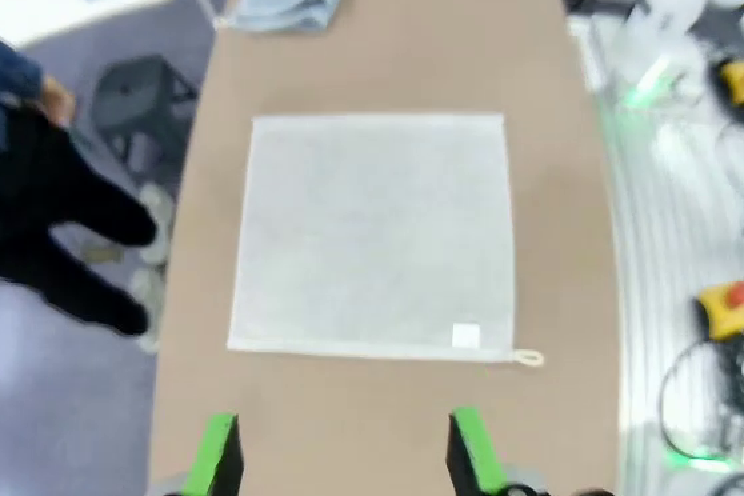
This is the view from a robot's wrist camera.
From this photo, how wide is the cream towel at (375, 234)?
Around 35 cm.
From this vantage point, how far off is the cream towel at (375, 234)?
Around 61 cm.
